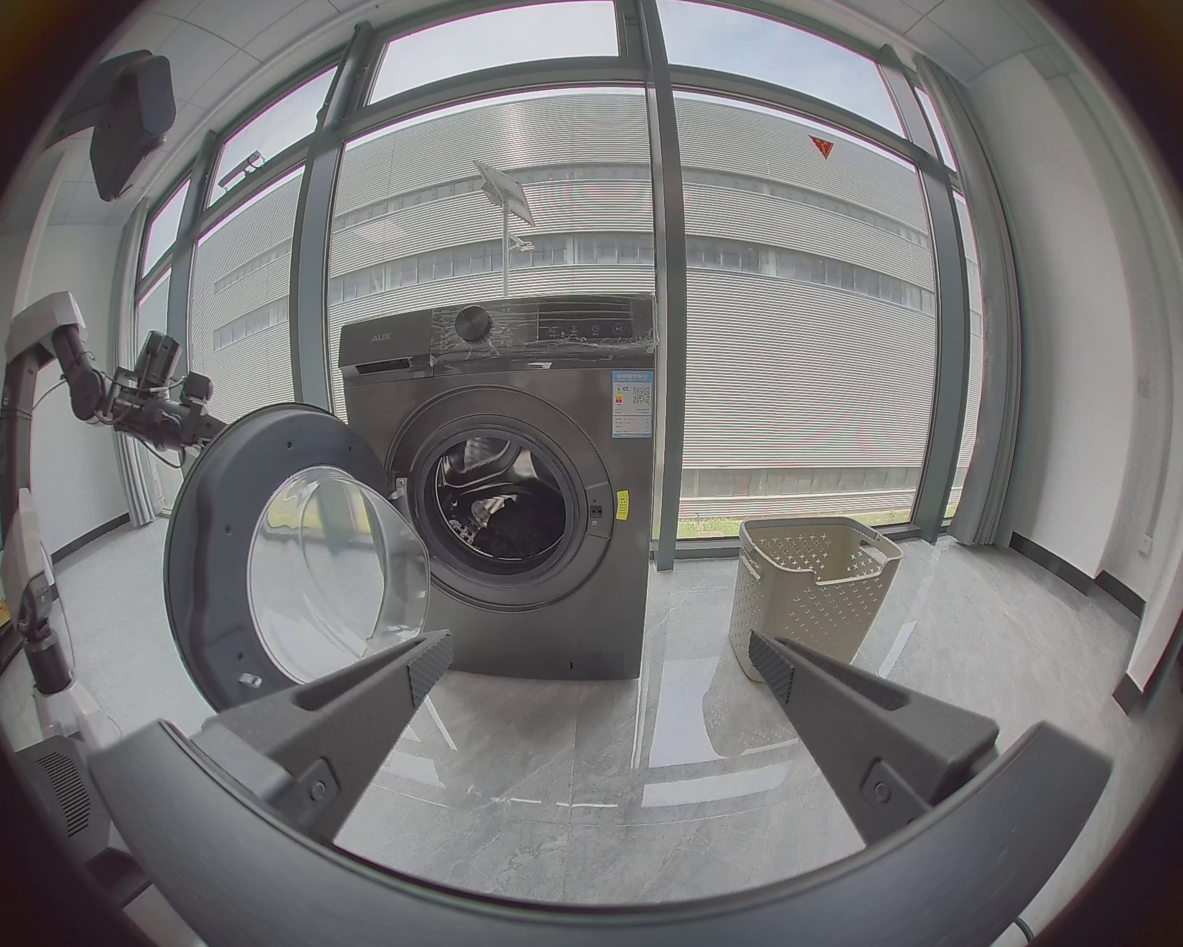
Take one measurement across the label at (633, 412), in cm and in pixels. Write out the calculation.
True size ≈ 10.8 cm
Endpoints: (633, 370), (633, 437)
Size in the image = 437 - 370 = 67 px
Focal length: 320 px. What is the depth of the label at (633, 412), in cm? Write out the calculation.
Distance from the camera = focal length * true size / size in the image = 320 * 10.8 / 67 = 51.6 cm
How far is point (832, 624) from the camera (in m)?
0.58
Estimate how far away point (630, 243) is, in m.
1.00
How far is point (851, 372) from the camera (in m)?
1.07
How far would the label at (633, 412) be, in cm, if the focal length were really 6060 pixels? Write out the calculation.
Distance from the camera = focal length * true size / size in the image = 6060 * 10.8 / 67 = 976.8 cm
